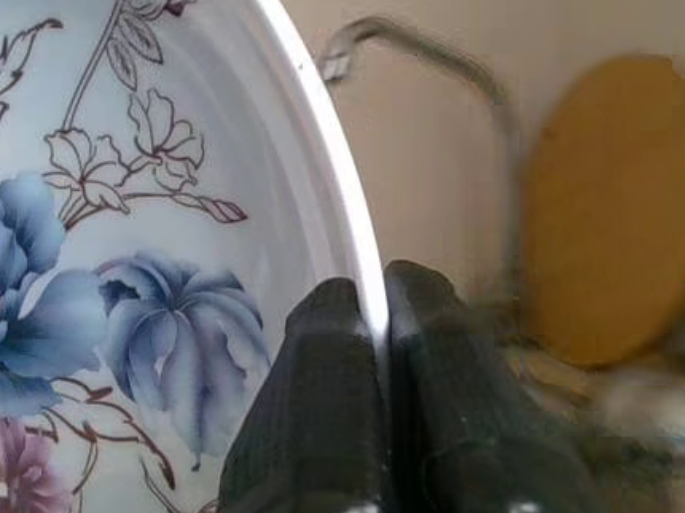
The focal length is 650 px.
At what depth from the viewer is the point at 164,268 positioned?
0.12 m

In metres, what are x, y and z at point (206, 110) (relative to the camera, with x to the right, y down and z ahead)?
(-0.024, -0.026, 0.115)

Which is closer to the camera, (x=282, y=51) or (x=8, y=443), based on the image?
(x=282, y=51)

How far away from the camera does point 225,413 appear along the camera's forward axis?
122 millimetres

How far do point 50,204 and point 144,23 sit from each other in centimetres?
4.3

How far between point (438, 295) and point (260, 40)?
0.04 m

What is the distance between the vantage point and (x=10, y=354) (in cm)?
13.5

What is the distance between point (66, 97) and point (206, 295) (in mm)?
50

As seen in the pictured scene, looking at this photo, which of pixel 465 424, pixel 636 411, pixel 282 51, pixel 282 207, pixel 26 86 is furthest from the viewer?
pixel 636 411

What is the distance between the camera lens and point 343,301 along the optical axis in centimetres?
8.1

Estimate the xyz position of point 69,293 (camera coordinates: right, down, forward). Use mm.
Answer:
(-56, 8, 131)

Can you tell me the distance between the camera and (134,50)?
0.12 metres

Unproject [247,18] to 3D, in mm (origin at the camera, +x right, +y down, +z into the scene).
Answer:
(-13, -33, 90)

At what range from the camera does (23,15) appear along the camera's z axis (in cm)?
12.6

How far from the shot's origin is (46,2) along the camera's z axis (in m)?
0.12

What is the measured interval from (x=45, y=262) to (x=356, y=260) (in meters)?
0.08

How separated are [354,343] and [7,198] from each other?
0.10 m

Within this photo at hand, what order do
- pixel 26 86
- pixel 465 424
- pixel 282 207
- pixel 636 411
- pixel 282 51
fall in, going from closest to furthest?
pixel 465 424 < pixel 282 51 < pixel 282 207 < pixel 26 86 < pixel 636 411

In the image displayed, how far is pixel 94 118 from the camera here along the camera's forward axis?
126mm

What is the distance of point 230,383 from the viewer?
12.2 cm

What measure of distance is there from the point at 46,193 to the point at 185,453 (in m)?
0.06

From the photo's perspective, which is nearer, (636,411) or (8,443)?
(8,443)

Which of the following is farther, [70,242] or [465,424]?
[70,242]
